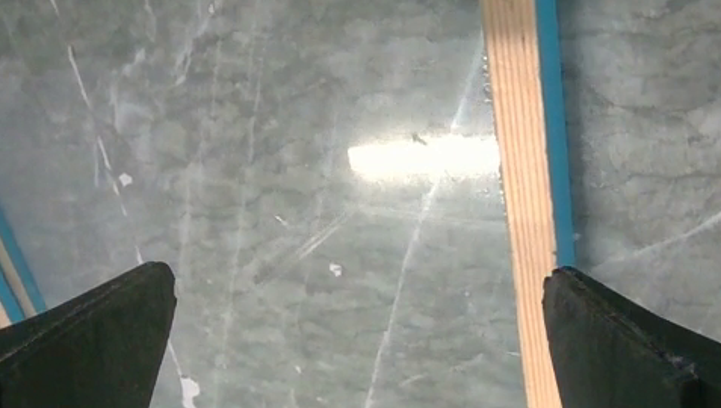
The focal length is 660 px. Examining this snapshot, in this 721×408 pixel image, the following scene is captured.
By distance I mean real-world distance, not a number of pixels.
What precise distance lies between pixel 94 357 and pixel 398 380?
0.186 metres

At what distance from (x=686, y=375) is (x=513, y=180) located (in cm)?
12.0

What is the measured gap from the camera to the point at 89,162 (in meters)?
0.313

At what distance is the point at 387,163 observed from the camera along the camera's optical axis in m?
0.231

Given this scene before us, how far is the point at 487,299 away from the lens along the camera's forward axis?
0.778ft

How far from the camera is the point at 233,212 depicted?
28.1cm

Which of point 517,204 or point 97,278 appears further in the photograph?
point 97,278

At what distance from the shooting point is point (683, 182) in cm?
18.4

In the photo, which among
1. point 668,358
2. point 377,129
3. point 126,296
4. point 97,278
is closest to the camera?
point 668,358

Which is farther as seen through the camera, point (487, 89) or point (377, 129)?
point (377, 129)

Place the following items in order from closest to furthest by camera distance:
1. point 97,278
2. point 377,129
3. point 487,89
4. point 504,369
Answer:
point 487,89
point 377,129
point 504,369
point 97,278

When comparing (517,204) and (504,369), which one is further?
(504,369)

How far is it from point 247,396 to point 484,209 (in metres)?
0.184

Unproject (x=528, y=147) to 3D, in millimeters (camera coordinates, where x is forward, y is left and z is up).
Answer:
(190, -49, 17)

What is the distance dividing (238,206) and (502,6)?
0.146 metres

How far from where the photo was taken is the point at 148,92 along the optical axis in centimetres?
27.3

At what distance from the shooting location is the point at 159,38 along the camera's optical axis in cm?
25.6

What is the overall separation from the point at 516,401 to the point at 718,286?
0.303 feet

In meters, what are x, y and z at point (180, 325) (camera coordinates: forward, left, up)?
(0.339, 0.092, -0.062)

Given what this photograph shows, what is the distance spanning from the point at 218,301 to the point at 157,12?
0.136 m

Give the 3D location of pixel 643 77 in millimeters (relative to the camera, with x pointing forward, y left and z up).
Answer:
(177, -78, 35)

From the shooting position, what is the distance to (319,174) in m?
0.249

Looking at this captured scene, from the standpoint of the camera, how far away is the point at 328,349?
29.3cm
